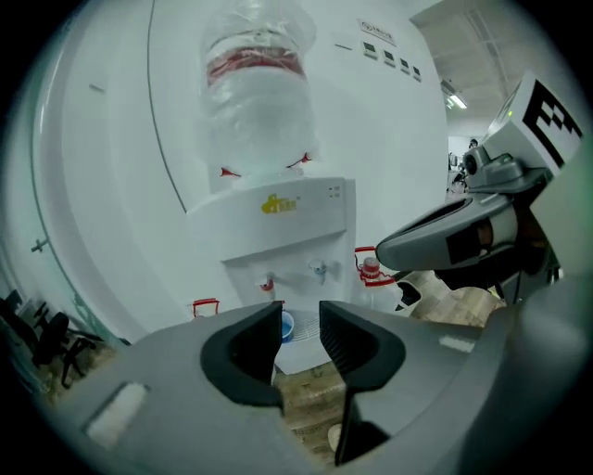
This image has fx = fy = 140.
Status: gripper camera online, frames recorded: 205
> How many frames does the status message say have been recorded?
205 frames
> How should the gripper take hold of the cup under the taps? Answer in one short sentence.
Grip its sides gently and keep it upright so nothing spills.
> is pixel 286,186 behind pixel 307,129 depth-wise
Nope.
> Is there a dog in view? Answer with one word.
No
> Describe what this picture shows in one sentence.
A gripper with black fingertips reaches toward a white water dispenser that stands against a white wall with a large clear bottle on top.
